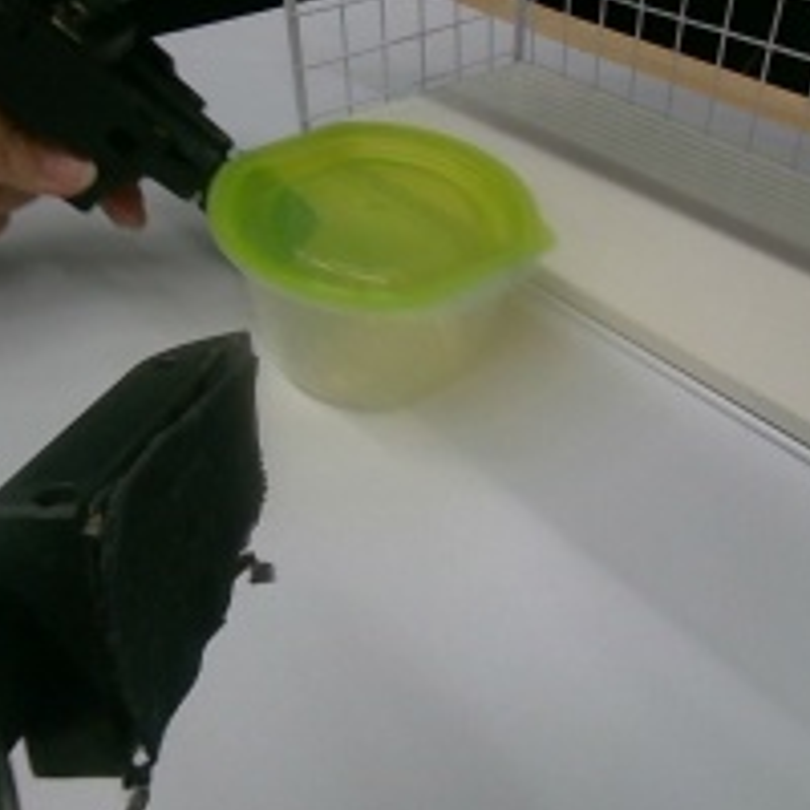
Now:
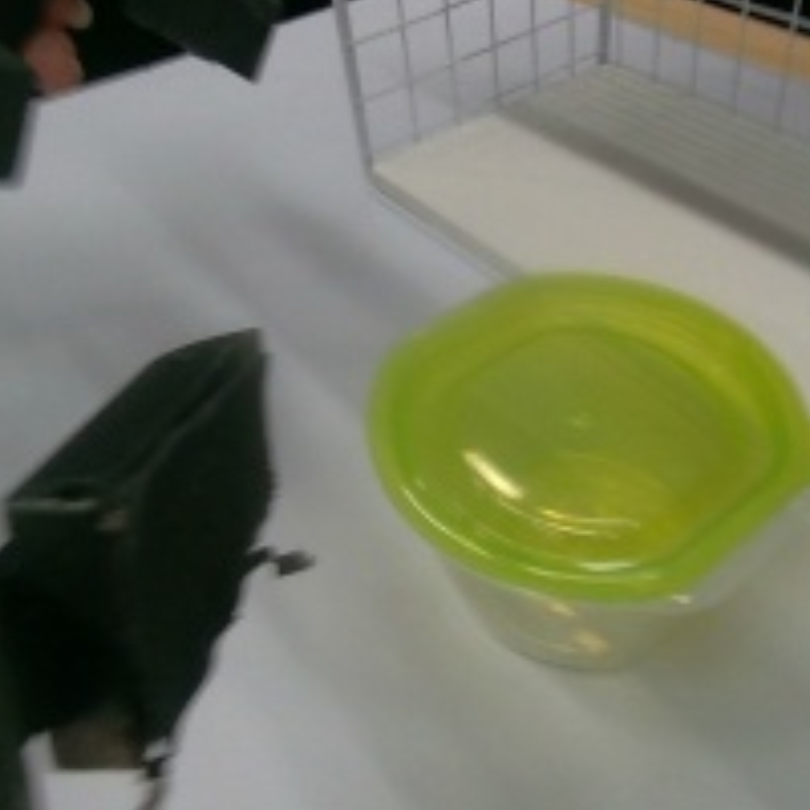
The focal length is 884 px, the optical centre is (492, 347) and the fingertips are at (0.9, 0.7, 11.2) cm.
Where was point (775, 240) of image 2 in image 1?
[661, 198]
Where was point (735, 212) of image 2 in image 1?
[628, 177]
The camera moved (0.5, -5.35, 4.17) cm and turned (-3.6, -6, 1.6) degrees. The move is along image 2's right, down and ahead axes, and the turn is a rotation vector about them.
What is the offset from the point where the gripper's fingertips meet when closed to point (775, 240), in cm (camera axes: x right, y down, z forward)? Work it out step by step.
Same point in image 1: (661, 198)
Lens distortion: small
With the camera's turn undone = (661, 198) rotated by (3.6, 6, -1.6) degrees = (757, 129)
Disparity in y = 129 - 240 = -111 px
Pixels from centre = 129 - 347 = -218 px
Depth = (focal length * move down - pixels from centre * move ahead) / disparity = (884 * (-5.35) - (-218) * 4.17) / (-111) = (-4729.4 - (-909.06)) / (-111) = -3820.34 / (-111) = 34.4 cm
Right of the camera = (x - centre x) * depth / focal length = (775 - 492) * 34.4 / 884 = 11.0 cm
Down from the camera = (y - centre y) * depth / focal length = (240 - 347) * 34.4 / 884 = -4.2 cm
Offset = (right, down, depth) - fingertips = (11.0, -4.2, 34.4) - (0.9, 0.7, 11.2) = (10.1, -4.9, 23.2) cm
Would the fingertips close on that exact spot? no
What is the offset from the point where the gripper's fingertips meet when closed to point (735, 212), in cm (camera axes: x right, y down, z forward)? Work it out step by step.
Same point in image 1: (628, 177)
Lens distortion: small
With the camera's turn undone = (628, 177) rotated by (3.6, 6, -1.6) degrees = (722, 109)
Disparity in y = 109 - 212 = -103 px
Pixels from centre = 109 - 347 = -238 px
Depth = (focal length * move down - pixels from centre * move ahead) / disparity = (884 * (-5.35) - (-238) * 4.17) / (-103) = (-4729.4 - (-992.46)) / (-103) = -3736.94 / (-103) = 36.3 cm
Right of the camera = (x - centre x) * depth / focal length = (735 - 492) * 36.3 / 884 = 10.0 cm
Down from the camera = (y - centre y) * depth / focal length = (212 - 347) * 36.3 / 884 = -5.5 cm
Offset = (right, down, depth) - fingertips = (10.0, -5.5, 36.3) - (0.9, 0.7, 11.2) = (9.1, -6.2, 25.1) cm
Would the fingertips close on that exact spot? no
